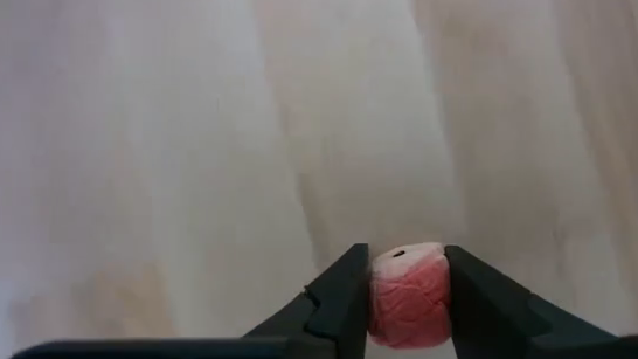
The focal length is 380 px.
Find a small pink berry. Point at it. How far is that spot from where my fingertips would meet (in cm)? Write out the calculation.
Where the fingertips would meet: at (405, 262), depth ≈ 11.0 cm
Small pink berry: at (408, 297), depth ≈ 9.3 cm
Ahead = object depth − fingertip depth = 9.3 − 11.0 = -1.7 cm
Right of the fingertips ≈ -0.1 cm
Down from the fingertips ≈ 0.6 cm
Total distance = √(ahead² + right² + down²) = √((-1.7)² + (-0.1)² + 0.6²) = 1.8 cm
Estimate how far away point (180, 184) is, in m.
0.14
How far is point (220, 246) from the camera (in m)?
0.14
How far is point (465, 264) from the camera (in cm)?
9.0
